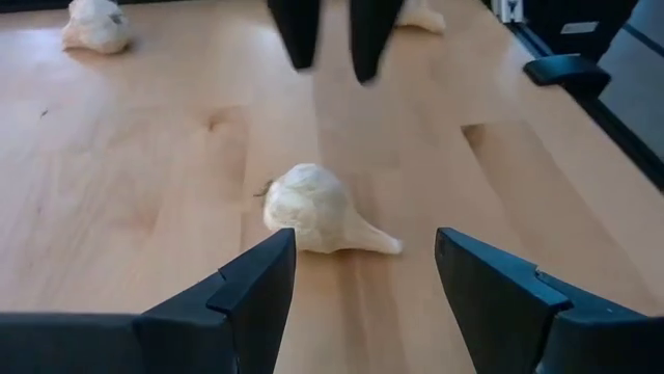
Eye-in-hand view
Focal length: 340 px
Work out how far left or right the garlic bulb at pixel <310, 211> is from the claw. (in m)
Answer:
left by 0.021 m
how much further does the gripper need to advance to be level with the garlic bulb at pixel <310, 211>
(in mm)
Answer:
37 mm
